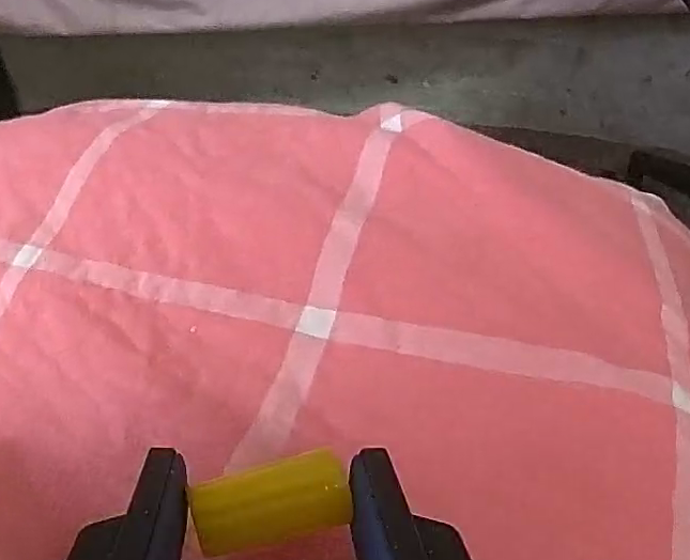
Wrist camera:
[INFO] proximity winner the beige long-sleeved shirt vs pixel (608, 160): no beige long-sleeved shirt in view
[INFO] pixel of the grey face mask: not found
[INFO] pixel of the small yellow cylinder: (271, 512)
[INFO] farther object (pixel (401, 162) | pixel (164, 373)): pixel (401, 162)
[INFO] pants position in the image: can't see any pants
